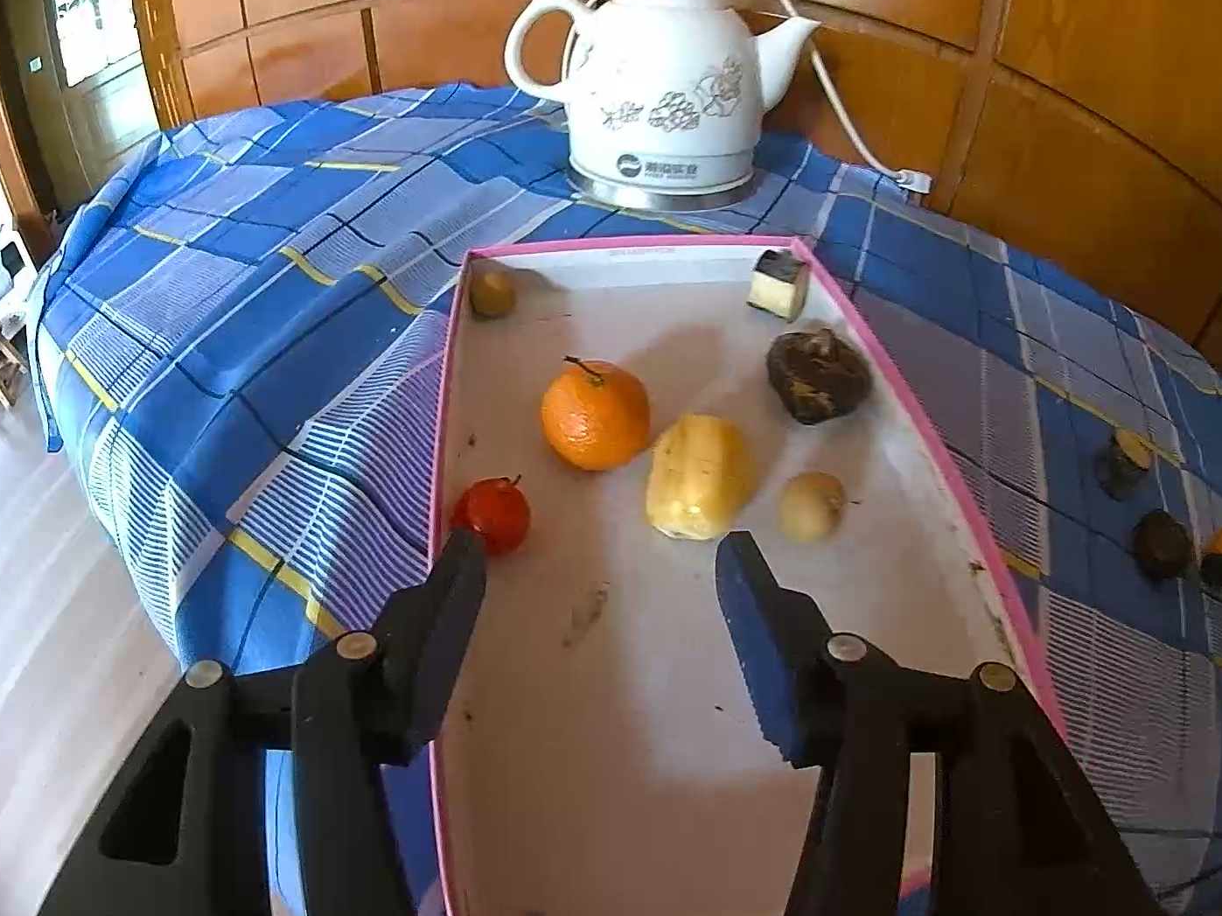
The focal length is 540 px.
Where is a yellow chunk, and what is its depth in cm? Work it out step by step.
Position in the image: (701, 471)
Edges: (694, 539), (709, 416)
Size in the image = sqrt((709 - 694)^2 + (539 - 416)^2) = 124 px
Physical size: about 4.3 cm
Distance from the camera = focal length * physical size / size in the image = 540 * 4.3 / 124 = 18.7 cm
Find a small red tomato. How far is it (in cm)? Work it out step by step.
Position in the image: (493, 506)
Edges: (468, 487), (525, 533)
Size in the image = sqrt((525 - 468)^2 + (533 - 487)^2) = 73 px
Physical size: about 2.4 cm
Distance from the camera = focal length * physical size / size in the image = 540 * 2.4 / 73 = 17.8 cm
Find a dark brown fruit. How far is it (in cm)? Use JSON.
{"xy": [819, 376], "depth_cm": 21.6}
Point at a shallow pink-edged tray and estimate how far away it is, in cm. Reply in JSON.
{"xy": [610, 783], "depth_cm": 12.8}
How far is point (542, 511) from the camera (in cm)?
19.5
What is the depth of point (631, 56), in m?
0.303
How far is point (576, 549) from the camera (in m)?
0.184
